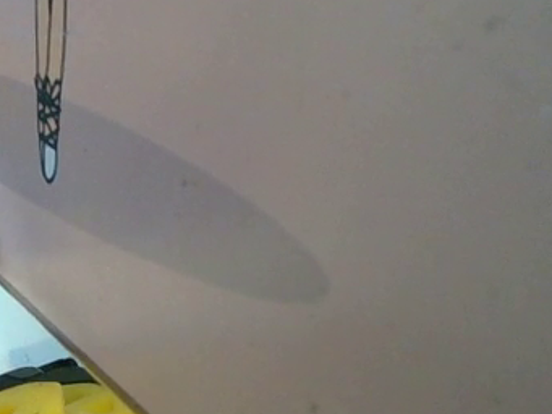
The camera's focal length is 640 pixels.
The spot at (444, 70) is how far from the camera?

4.3 centimetres

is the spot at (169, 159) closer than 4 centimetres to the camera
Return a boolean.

false

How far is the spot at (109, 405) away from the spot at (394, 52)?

11.7 centimetres

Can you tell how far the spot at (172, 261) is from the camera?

6.3 centimetres

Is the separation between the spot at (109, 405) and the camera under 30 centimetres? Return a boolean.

true

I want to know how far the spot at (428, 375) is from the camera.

4.7 centimetres

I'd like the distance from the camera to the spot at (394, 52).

4.5 centimetres

